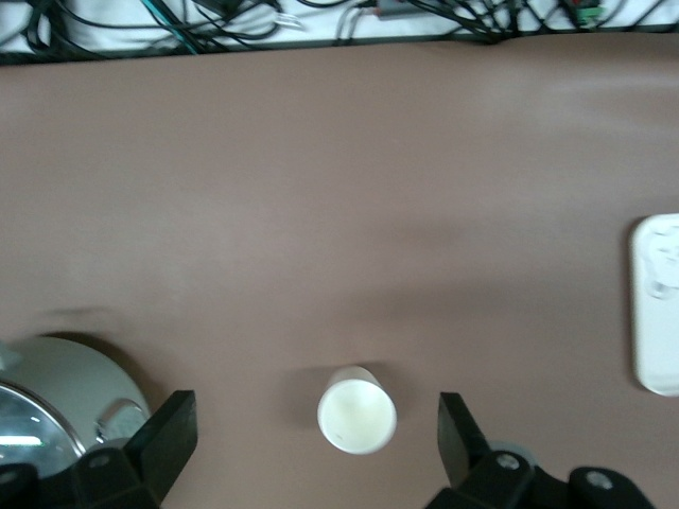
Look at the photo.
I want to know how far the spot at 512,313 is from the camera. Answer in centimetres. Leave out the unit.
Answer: 50.9
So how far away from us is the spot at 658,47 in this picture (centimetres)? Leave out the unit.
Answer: 50.2
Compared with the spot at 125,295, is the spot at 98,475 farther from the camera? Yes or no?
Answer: no
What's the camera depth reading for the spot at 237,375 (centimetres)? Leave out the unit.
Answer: 49.8
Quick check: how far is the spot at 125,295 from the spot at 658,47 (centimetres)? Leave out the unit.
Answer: 71.4
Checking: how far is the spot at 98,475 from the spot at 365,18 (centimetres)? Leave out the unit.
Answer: 52.1
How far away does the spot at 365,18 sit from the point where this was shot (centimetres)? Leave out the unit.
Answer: 48.5
